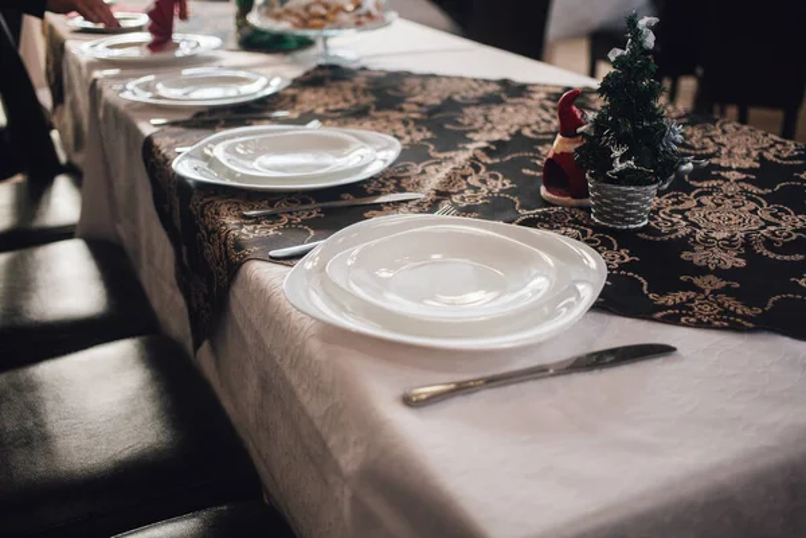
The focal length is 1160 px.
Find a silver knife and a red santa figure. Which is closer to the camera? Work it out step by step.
Silver knife: at (538, 371), depth ≈ 91.1 cm
Red santa figure: at (563, 160), depth ≈ 120.7 cm
Depths: 91.1 < 120.7
Answer: silver knife
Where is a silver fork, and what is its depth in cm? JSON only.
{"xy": [315, 244], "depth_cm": 109.9}
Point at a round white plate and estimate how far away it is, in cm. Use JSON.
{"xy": [488, 339], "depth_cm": 91.5}
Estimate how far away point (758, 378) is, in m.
0.922
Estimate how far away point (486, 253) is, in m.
1.052
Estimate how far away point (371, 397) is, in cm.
89.4
